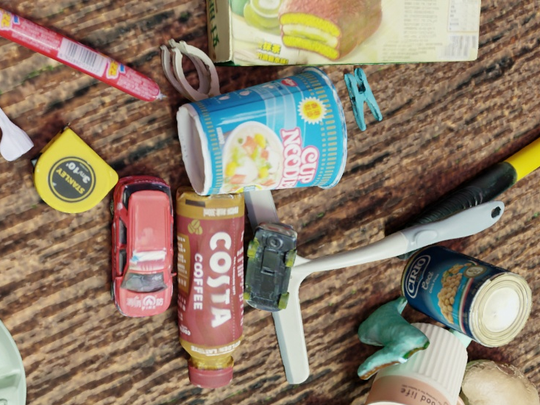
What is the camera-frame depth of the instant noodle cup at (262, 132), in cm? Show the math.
Edges: (177, 131), (347, 132)
True size parallel to the image plane ≈ 13.3 cm
Apparent size = √((347 − 177)² + (132 − 131)²) = 170 px
Focal length ≈ 680 px
Depth = focal length × true size / apparent size = 680 × 13.3 / 170 = 53.2 cm
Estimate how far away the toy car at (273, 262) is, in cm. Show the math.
Edges: (277, 222), (261, 309)
True size parallel to the image plane ≈ 7.9 cm
Apparent size = √((277 − 261)² + (309 − 222)²) = 88 px
Depth = focal length × true size / apparent size = 680 × 7.9 / 88 = 61.0 cm
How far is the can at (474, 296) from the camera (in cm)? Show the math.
Edges: (404, 269), (526, 321)
True size parallel to the image plane ≈ 13.2 cm
Apparent size = √((526 − 404)² + (321 − 269)²) = 133 px
Depth = focal length × true size / apparent size = 680 × 13.2 / 133 = 67.5 cm
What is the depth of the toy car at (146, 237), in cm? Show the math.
Edges: (142, 175), (141, 316)
True size parallel to the image plane ≈ 11.7 cm
Apparent size = √((142 − 141)² + (316 − 175)²) = 141 px
Depth = focal length × true size / apparent size = 680 × 11.7 / 141 = 56.4 cm
